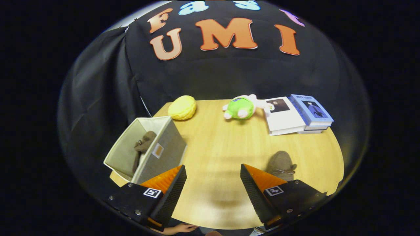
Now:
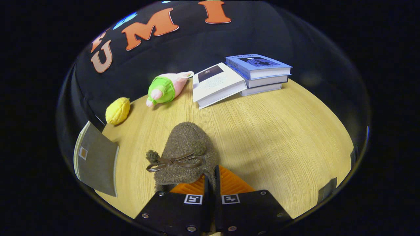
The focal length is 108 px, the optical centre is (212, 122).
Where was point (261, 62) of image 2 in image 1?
[317, 111]
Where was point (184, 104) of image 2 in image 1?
[257, 126]
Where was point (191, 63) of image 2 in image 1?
[257, 85]
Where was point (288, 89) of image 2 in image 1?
[324, 134]
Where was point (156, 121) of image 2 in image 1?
[232, 133]
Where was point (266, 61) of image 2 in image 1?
[320, 111]
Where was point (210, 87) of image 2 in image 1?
[282, 123]
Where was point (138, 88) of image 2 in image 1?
[200, 90]
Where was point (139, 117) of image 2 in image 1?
[209, 123]
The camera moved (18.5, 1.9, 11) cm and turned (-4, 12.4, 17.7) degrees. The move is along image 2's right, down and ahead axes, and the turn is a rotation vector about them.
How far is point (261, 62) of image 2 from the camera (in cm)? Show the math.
In image 1: (317, 111)
Lens distortion: too large to triangulate
Depth: about 27.2 cm
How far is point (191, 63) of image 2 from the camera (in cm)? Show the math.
In image 1: (257, 85)
Lens distortion: too large to triangulate
Depth: about 51.4 cm
